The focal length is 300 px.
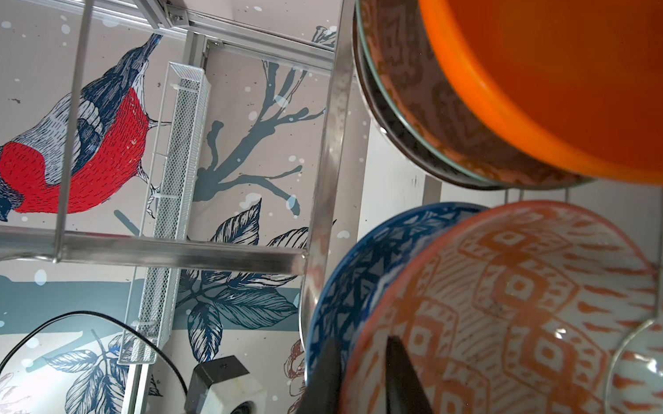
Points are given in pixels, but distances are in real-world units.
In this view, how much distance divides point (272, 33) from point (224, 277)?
1.537 ft

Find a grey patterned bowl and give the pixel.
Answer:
(399, 58)

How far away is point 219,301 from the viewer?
63.8 cm

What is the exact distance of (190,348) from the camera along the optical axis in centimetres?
63.5

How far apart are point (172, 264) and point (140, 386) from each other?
0.57 m

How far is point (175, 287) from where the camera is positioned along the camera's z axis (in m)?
0.58

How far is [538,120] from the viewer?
5.7 centimetres

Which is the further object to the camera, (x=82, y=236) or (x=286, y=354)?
(x=286, y=354)

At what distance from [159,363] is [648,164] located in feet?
2.43

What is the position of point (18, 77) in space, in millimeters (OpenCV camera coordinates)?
(-533, -211, 559)

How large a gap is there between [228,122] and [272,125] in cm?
8.6

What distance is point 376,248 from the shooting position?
11.6cm

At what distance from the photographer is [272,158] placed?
639 millimetres

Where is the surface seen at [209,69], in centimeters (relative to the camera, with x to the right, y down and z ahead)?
(-24.1, -26.0, 60.6)

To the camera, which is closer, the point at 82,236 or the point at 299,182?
the point at 82,236

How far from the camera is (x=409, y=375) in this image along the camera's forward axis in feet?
0.25

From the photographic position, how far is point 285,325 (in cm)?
66.1

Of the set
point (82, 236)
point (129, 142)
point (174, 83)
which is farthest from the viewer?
point (129, 142)
